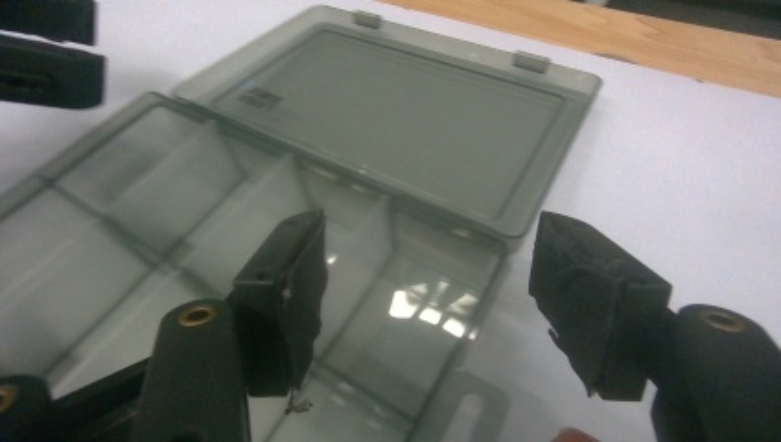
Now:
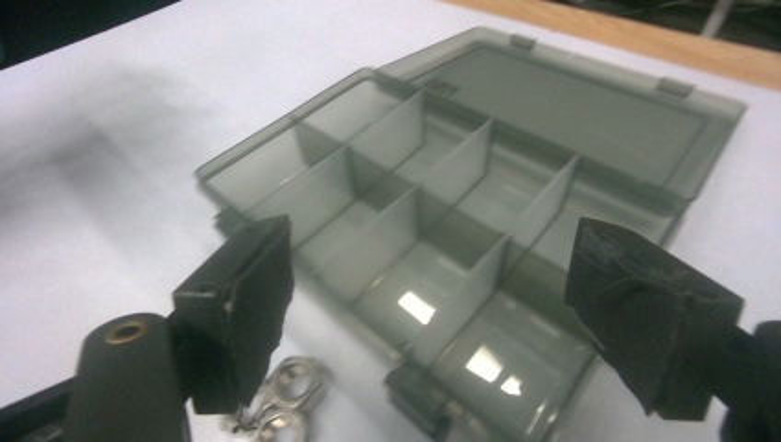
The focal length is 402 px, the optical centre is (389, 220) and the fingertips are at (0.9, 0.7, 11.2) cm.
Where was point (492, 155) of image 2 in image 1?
[309, 189]
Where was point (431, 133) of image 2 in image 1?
[249, 163]
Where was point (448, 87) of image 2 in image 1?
[269, 98]
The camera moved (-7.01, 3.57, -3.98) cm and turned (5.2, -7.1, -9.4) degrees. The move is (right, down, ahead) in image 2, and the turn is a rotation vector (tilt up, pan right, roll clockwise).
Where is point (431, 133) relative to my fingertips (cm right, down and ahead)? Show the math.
In image 1: (249, 163)
Lens distortion: small
Without the rotation = (249, 163) rotated by (-5.2, 7.1, 9.4) degrees = (311, 184)
Disparity in x = 311 - 431 = -120 px
Pixels from centre = 311 - 389 = -78 px
Depth = (focal length * move right - pixels from centre * move ahead) / disparity = (402 * (-7.01) - (-78) * (-3.98)) / (-120) = (-2818.02 - 310.44) / (-120) = -3128.46 / (-120) = 26.1 cm
Right of the camera = (x - centre x) * depth / focal length = (431 - 389) * 26.1 / 402 = 2.7 cm
Down from the camera = (y - centre y) * depth / focal length = (133 - 220) * 26.1 / 402 = -5.6 cm
From the fingertips = (right, down, depth) - fingertips = (2.7, -5.6, 26.1) - (0.9, 0.7, 11.2) = (1.8, -6.3, 14.9) cm
Would the fingertips close on that exact spot? no
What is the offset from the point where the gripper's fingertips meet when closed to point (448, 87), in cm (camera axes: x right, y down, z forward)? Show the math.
In image 1: (269, 98)
Lens distortion: small
Without the rotation = (269, 98) rotated by (-5.2, 7.1, 9.4) degrees = (341, 126)
Disparity in x = 341 - 448 = -107 px
Pixels from centre = 341 - 389 = -48 px
Depth = (focal length * move right - pixels from centre * move ahead) / disparity = (402 * (-7.01) - (-48) * (-3.98)) / (-107) = (-2818.02 - 191.04) / (-107) = -3009.06 / (-107) = 28.1 cm
Right of the camera = (x - centre x) * depth / focal length = (448 - 389) * 28.1 / 402 = 4.1 cm
Down from the camera = (y - centre y) * depth / focal length = (87 - 220) * 28.1 / 402 = -9.3 cm
From the fingertips = (right, down, depth) - fingertips = (4.1, -9.3, 28.1) - (0.9, 0.7, 11.2) = (3.2, -10.0, 16.9) cm
Would the fingertips close on that exact spot? no
